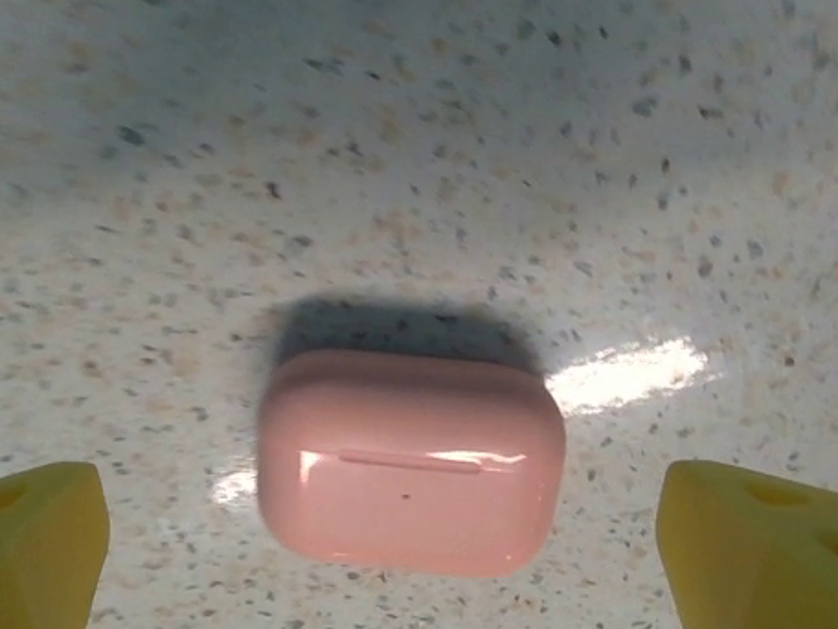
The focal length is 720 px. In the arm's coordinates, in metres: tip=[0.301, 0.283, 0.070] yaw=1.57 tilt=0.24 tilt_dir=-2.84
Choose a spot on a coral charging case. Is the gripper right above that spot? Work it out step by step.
Coral charging case: pixel (397, 462)
Spot straight below the gripper: (395, 365)
Offset right in the picture ≈ 0.000 m
Offset up in the picture ≈ -0.017 m
Picture right, in the arm's axes = (cos(yaw), sin(yaw)) = (cos(1.57), sin(1.57)) = (0.001, 1.000)
Picture up, in the arm's axes = (-sin(yaw), cos(yaw)) = (-1.000, 0.001)
Move = offset right × picture right + offset up × picture up = 0.000 × (0.001, 1.000) + (-0.017) × (-1.000, 0.001) = (0.017, 0.000) m
Target = tip + move = (0.301, 0.283) + (0.017, 0.000) = (0.318, 0.283) m
Distance to move = √(0.017² + 0.000²) = 0.017 m
Lined up (within 0.02 m)? 0.017 < 0.02, so yes
